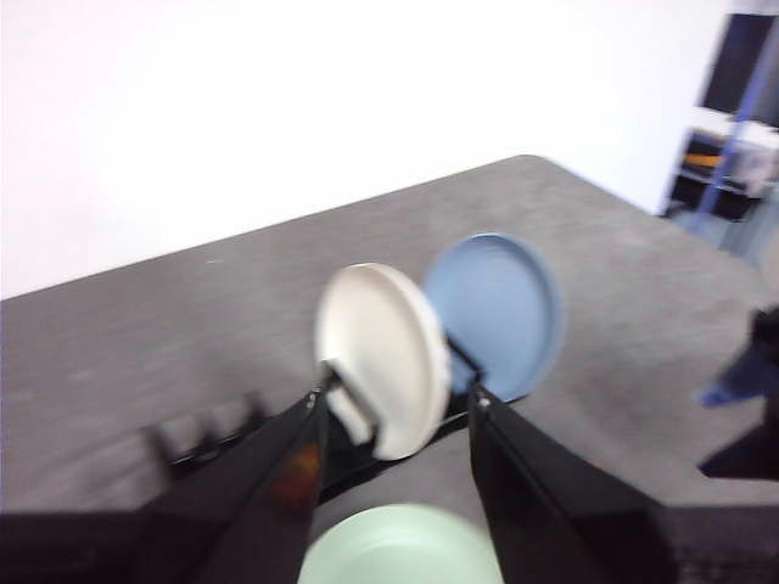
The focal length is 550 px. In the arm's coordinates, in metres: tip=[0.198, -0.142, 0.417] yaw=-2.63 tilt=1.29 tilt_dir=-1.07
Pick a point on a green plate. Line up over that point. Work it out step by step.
Green plate: pixel (396, 546)
Going straight down, the gripper lands: below the picture
Gap right in the picture ≈ 0.018 m
Gap up in the picture ≈ 0.185 m
Picture right, in the arm's axes = (cos(yaw), sin(yaw)) = (cos(-2.63), sin(-2.63)) = (-0.872, -0.490)
Picture up, in the arm's axes = (-sin(yaw), cos(yaw)) = (0.490, -0.872)
Move = gap right × picture right + gap up × picture up = 0.018 × (-0.872, -0.490) + 0.185 × (0.490, -0.872) = (0.075, -0.170) m
New position = tip + move = (0.198, -0.142) + (0.075, -0.170) = (0.273, -0.312) m
Length of the move = √(0.075² + (-0.170)²) = 0.186 m
Lined up to begin with (within 0.02 m)? 0.186 ≥ 0.02, so no
